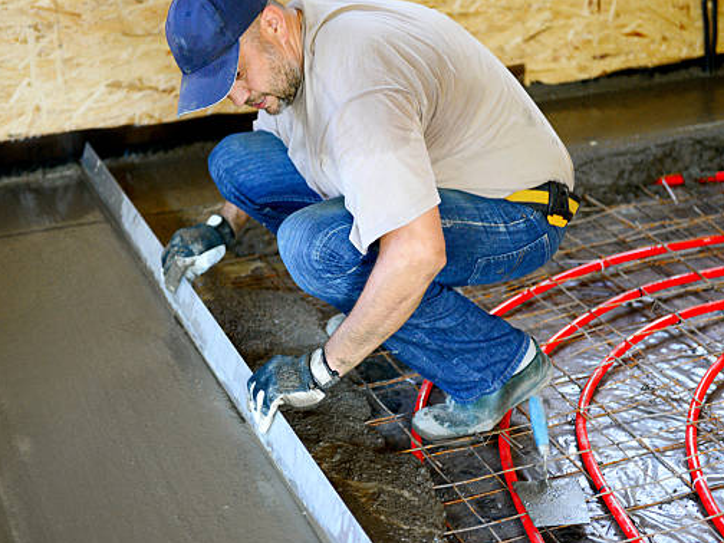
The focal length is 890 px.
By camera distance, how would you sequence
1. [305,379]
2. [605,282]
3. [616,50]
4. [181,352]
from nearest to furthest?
[305,379] → [181,352] → [605,282] → [616,50]

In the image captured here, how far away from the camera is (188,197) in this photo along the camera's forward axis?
3.57m

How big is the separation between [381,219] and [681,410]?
3.91 ft

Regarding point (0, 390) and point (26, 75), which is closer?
point (0, 390)

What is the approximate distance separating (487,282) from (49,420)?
1187mm

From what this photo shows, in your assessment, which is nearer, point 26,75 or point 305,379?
point 305,379

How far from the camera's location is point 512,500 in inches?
86.0

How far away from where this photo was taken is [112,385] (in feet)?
7.93

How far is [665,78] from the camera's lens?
15.5ft

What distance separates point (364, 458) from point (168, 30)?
1.11 meters

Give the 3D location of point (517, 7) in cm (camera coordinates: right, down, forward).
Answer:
(75, -127, 426)

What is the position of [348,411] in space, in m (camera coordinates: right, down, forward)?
(-0.04, 0.37, 2.37)

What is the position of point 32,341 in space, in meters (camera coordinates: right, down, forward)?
(-0.97, 0.21, 2.62)

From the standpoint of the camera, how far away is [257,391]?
2112mm

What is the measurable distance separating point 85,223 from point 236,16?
171 cm

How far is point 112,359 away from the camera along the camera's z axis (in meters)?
2.53

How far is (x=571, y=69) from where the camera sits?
177 inches

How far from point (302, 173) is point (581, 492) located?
1066mm

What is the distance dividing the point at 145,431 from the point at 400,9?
1.20 meters

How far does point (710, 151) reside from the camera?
12.9ft

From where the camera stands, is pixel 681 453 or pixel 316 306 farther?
pixel 316 306

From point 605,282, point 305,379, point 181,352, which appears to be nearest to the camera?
point 305,379

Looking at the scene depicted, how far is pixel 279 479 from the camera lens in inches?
82.5
